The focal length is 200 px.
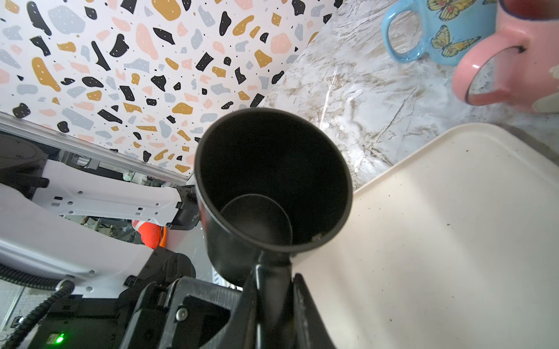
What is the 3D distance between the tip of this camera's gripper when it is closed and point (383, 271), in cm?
21.6

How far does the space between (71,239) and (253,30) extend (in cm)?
56.3

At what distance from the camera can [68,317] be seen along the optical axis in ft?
0.552

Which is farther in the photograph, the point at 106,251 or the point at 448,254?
the point at 106,251

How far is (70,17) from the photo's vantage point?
0.440m

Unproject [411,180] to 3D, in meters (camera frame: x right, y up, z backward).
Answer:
(0.179, -0.009, -0.257)

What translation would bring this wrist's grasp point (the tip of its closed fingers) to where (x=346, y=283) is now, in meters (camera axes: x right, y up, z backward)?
(0.100, -0.093, -0.177)

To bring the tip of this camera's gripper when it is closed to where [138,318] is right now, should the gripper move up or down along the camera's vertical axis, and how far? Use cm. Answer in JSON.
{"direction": "down", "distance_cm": 4.6}

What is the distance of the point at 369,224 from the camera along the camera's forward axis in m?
0.277

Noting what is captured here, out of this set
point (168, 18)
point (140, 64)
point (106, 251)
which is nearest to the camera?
point (106, 251)

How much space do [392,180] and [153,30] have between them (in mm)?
618

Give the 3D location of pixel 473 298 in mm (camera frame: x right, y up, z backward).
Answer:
(193, -114, -190)

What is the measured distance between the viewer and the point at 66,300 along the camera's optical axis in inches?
7.10

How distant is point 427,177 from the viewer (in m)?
0.246

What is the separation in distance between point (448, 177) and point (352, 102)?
19.4 cm

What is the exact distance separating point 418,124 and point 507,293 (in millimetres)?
194

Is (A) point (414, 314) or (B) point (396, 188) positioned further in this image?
(B) point (396, 188)

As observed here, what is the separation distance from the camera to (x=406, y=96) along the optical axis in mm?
300

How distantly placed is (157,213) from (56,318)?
0.233 metres

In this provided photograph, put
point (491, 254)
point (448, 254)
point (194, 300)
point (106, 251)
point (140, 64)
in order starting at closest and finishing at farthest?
1. point (194, 300)
2. point (491, 254)
3. point (448, 254)
4. point (106, 251)
5. point (140, 64)

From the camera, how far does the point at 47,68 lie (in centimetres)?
48.8

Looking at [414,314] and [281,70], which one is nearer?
[414,314]

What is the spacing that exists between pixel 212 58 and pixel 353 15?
375 millimetres

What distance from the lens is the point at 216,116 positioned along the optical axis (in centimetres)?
68.2

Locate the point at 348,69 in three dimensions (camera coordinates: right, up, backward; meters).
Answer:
(0.150, 0.198, -0.400)

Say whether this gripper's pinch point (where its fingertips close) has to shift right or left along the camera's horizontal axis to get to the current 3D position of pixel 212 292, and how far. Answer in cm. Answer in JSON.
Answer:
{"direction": "left", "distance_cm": 4.0}

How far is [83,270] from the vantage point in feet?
0.699
